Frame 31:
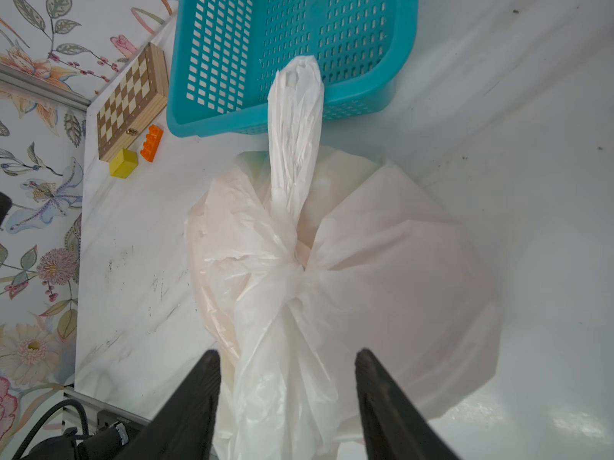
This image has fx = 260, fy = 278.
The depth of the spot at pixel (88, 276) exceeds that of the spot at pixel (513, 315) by 37.9 cm.
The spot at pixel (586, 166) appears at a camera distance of 19.6 cm.
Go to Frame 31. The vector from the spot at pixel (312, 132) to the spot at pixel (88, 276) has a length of 70.5 cm.
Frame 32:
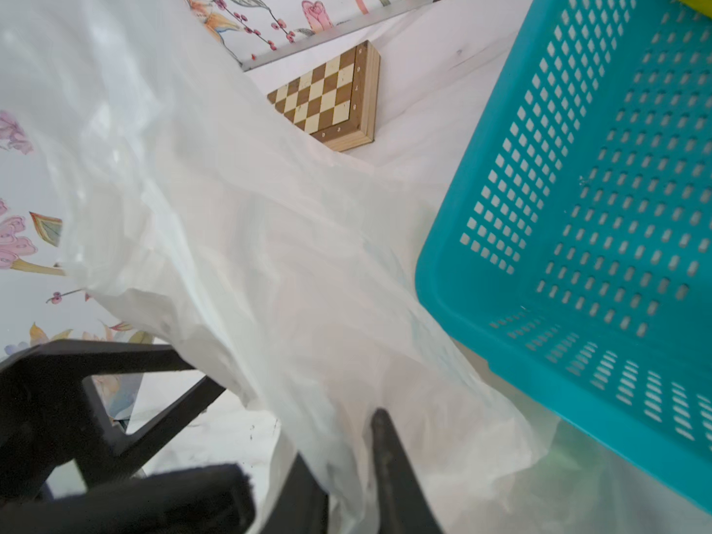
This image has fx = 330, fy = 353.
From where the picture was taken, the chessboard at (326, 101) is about 41.8 cm away.
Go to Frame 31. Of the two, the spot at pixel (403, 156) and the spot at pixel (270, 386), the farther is the spot at pixel (403, 156).
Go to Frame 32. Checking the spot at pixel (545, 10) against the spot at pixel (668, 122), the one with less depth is the spot at pixel (545, 10).
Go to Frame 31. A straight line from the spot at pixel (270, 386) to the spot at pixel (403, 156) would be 21.7 cm long.
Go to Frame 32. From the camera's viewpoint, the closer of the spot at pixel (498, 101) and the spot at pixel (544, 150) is the spot at pixel (498, 101).
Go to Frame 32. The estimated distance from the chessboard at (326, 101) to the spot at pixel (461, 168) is 27.6 cm.
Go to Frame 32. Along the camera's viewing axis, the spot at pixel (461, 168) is 20.9 cm out.
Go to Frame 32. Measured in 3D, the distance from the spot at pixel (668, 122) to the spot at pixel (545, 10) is 12.4 cm.
